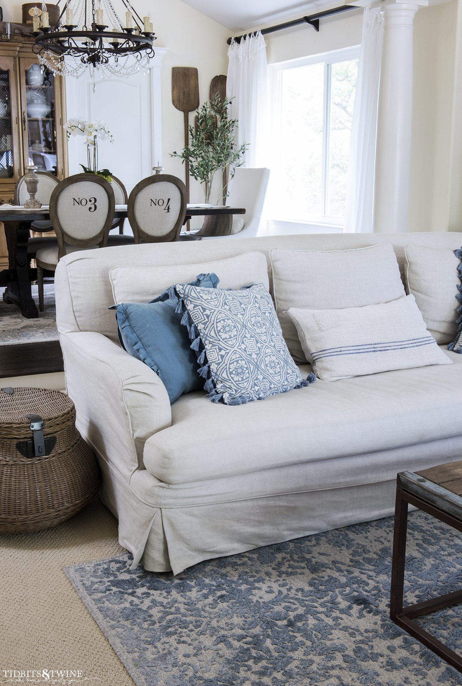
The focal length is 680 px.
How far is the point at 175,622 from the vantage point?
1.75m

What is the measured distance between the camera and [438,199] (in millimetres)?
4758

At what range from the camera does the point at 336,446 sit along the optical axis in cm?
205

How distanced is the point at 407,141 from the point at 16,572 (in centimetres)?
356

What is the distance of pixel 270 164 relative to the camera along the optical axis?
6801 millimetres

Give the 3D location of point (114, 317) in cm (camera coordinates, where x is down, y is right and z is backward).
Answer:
(-9, -43, -252)

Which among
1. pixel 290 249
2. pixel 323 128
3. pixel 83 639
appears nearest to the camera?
pixel 83 639

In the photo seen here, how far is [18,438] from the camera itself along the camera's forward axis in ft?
6.95

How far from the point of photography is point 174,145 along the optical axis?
706cm

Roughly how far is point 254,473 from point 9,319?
3.38 meters

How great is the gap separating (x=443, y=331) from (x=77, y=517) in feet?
5.62

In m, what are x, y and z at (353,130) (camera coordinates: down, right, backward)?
(-1.71, 0.99, -5.46)

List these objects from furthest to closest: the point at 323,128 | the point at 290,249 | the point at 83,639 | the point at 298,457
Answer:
the point at 323,128 → the point at 290,249 → the point at 298,457 → the point at 83,639

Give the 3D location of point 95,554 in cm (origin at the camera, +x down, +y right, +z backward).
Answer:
(65, -42, -209)

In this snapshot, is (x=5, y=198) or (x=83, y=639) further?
(x=5, y=198)

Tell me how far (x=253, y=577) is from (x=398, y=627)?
0.43 meters

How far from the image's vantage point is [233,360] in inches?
86.4

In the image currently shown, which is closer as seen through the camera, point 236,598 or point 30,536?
point 236,598

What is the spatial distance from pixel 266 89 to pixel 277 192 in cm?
98

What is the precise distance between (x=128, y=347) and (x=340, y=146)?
4.44 meters

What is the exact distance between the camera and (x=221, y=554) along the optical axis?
2.04 meters

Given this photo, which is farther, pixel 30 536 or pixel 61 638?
pixel 30 536

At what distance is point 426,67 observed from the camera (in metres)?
4.73
